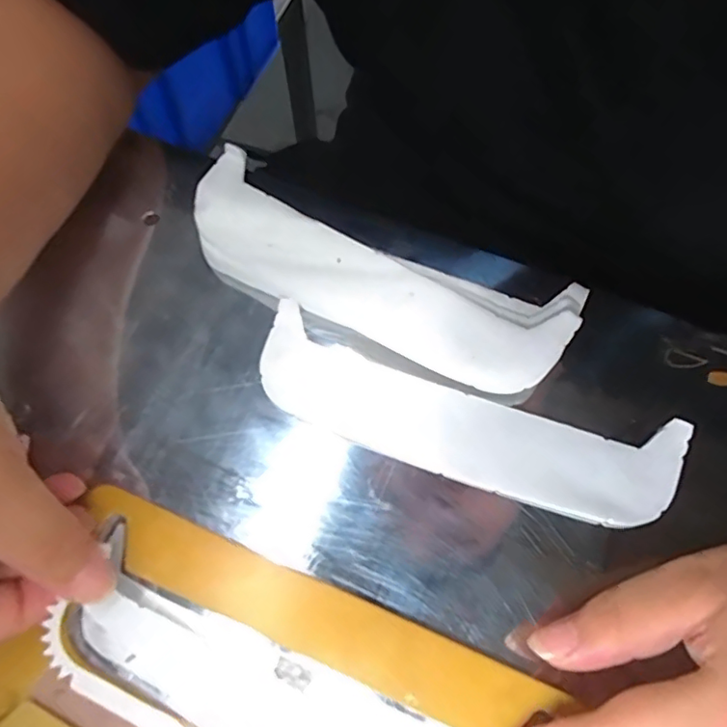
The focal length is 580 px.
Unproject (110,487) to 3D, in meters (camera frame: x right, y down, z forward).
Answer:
(-0.113, 0.055, 0.257)

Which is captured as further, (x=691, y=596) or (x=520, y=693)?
(x=520, y=693)

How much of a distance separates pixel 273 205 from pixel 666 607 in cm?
24.3

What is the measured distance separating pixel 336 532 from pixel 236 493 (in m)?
0.048

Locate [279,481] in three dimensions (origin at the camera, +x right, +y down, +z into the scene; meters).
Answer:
(-0.038, 0.053, 0.260)

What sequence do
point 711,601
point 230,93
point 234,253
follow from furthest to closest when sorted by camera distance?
point 230,93 → point 234,253 → point 711,601

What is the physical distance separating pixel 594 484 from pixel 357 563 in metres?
0.110

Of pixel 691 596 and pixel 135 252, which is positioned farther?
pixel 135 252

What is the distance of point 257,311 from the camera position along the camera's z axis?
296 millimetres

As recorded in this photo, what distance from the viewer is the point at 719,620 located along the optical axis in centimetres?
18.5

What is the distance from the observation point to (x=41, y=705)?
21.8cm

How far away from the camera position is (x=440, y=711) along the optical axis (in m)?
0.216

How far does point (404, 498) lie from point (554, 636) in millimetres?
80

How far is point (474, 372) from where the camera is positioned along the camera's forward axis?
0.264m

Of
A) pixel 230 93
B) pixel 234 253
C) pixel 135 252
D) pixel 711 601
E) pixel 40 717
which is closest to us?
pixel 711 601

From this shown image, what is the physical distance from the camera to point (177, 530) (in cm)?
25.4

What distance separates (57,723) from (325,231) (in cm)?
23.5

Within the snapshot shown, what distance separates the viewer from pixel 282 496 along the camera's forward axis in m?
0.258

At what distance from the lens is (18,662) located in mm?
224

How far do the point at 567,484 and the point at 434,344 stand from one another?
0.280ft

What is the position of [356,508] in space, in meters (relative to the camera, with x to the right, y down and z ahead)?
(-0.003, 0.064, 0.254)

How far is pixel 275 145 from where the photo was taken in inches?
42.34

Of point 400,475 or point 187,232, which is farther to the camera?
point 187,232
